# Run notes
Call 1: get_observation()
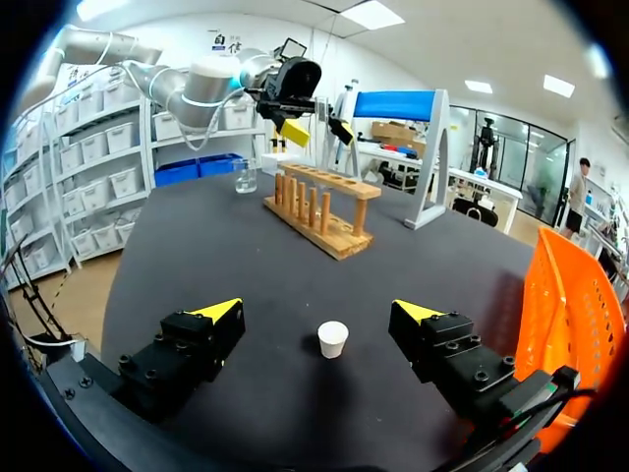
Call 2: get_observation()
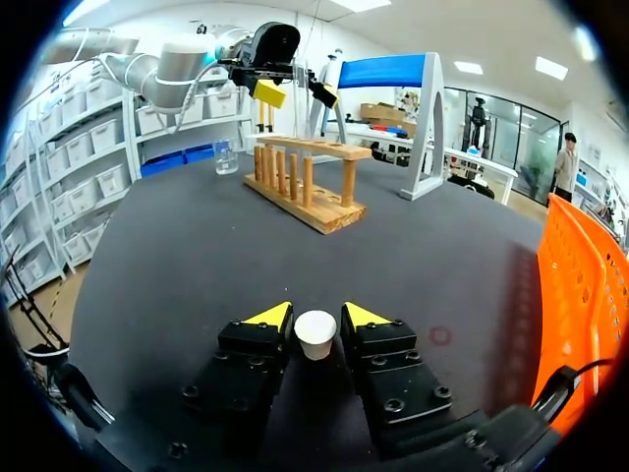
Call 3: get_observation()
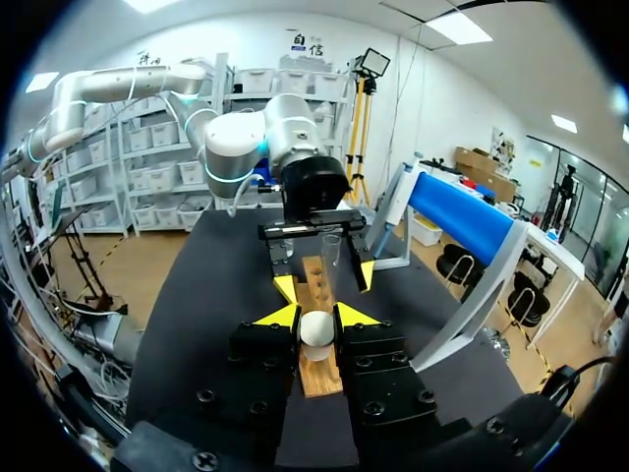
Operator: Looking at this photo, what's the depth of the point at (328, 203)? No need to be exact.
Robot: 25cm
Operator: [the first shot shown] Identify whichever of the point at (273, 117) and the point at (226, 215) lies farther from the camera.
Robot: the point at (226, 215)
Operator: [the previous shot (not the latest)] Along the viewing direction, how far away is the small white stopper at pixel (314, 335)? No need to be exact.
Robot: 9cm
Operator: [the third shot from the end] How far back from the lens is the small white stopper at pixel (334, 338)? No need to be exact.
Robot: 13cm
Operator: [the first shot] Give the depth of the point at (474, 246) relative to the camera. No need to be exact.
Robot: 29cm
